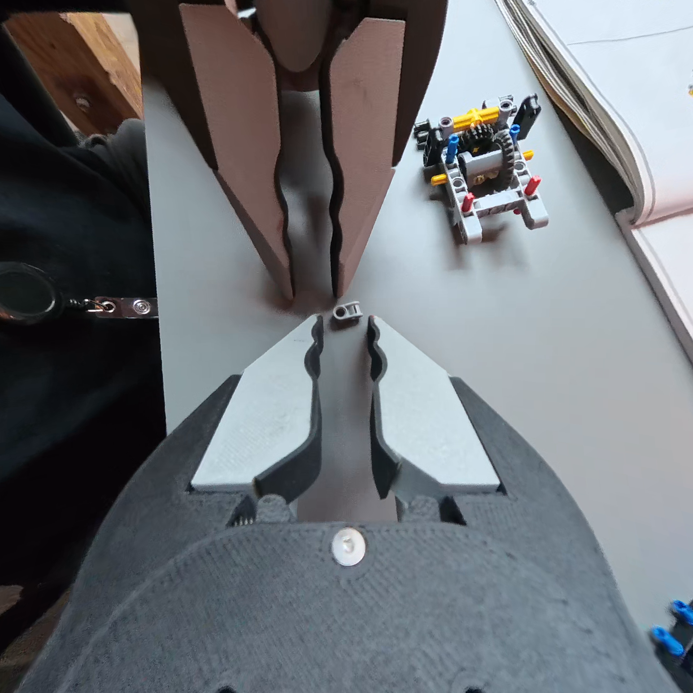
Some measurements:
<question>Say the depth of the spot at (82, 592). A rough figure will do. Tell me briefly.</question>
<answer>It's roughly 0.05 m from the lens.</answer>
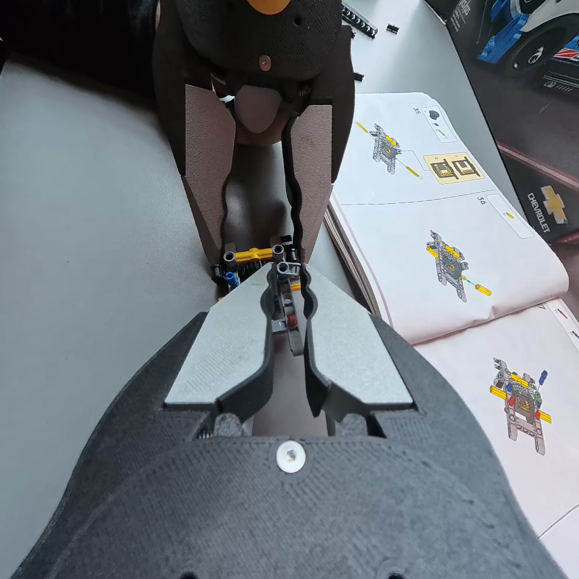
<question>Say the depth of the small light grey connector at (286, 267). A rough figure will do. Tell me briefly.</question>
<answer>It's roughly 0.15 m from the lens.</answer>
